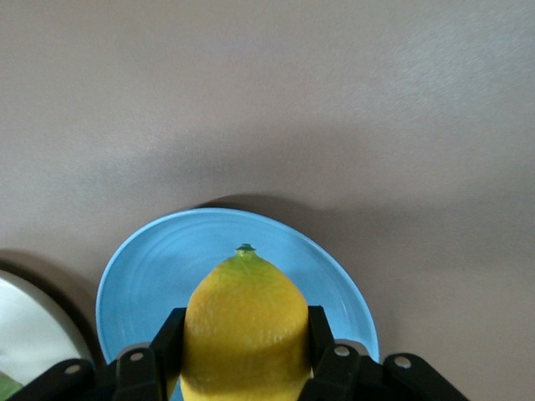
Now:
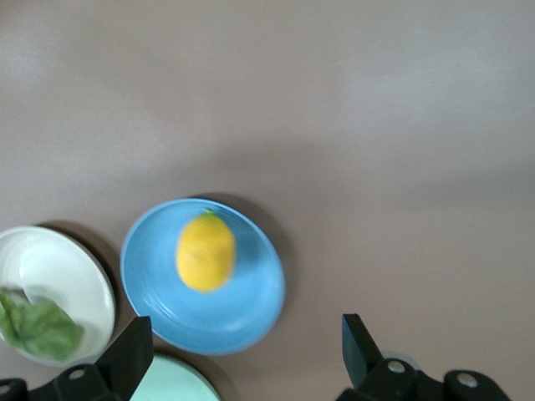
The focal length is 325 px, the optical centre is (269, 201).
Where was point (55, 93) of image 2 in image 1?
out of view
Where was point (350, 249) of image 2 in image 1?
[491, 287]
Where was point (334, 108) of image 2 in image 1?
[470, 21]
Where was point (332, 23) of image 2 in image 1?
out of view
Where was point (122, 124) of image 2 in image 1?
[83, 88]
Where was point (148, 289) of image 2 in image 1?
hidden
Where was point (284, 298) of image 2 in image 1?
hidden
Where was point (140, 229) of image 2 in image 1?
[120, 262]
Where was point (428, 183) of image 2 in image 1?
out of view
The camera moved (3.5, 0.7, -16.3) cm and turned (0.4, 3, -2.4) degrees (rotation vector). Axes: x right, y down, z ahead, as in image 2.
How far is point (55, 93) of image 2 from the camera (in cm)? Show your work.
Same point in image 1: out of view, so can't triangulate
Depth by eye ≈ 39.6 cm
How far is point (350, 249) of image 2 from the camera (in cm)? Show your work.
Same point in image 1: (491, 287)
Lens distortion: small
Without the rotation = (491, 287) rotated by (-0.4, -3, 2.4) degrees = (464, 295)
Shift in x = 464 - 350 = 114 px
Pixels from centre = 464 - 269 = 195 px
Depth = (focal length · move right - pixels from centre · move ahead) / shift = (325 · 3.5 - 195 · (-16.3)) / 114 = (1137.5 - (-3178.5)) / 114 = 4316 / 114 = 37.9 cm
